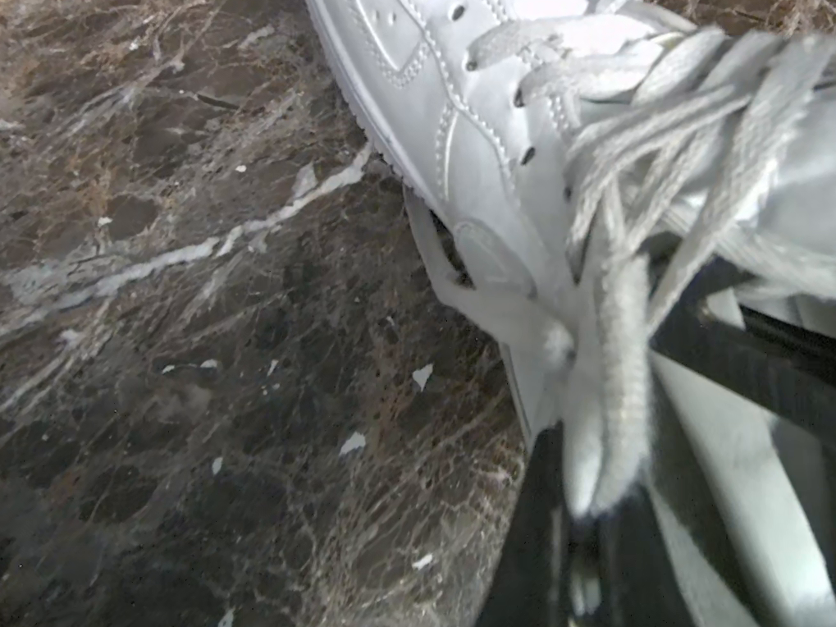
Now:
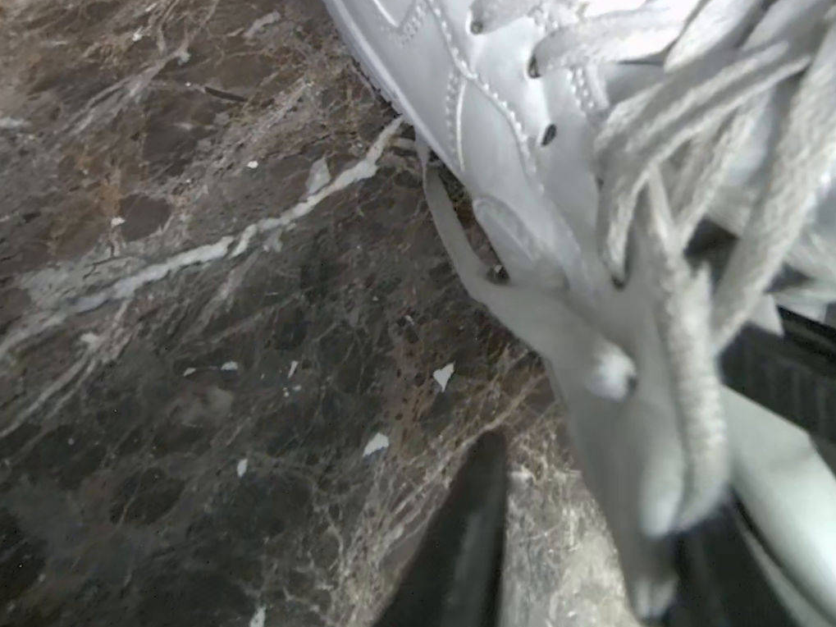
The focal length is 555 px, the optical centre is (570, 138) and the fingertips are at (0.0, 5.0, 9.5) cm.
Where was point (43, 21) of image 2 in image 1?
[43, 30]
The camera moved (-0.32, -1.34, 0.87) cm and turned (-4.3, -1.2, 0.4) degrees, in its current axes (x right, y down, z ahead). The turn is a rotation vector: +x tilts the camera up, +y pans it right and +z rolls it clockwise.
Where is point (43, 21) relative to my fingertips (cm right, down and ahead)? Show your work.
In image 1: (43, 30)
Lens distortion: small
Without the rotation = (43, 30) rotated by (4.3, 1.2, -0.4) degrees = (55, -8)
Parallax in y = -8 - 21 = -29 px
Pixels from centre = -8 - 138 = -146 px
Depth = (focal length * move down - pixels from centre * move ahead) / parallax = (555 * (-1.34) - (-146) * 0.87) / (-29) = (-743.7 - (-127.02)) / (-29) = -616.68 / (-29) = 21.3 cm
Right of the camera ≈ -20.3 cm
Down from the camera ≈ -4.2 cm
Offset = (right, down, depth) - fingertips = (-20.3, -4.2, 21.3) - (0.0, 5.0, 9.5) = (-20.3, -9.2, 11.8) cm
Is that point where the fingertips would close? no
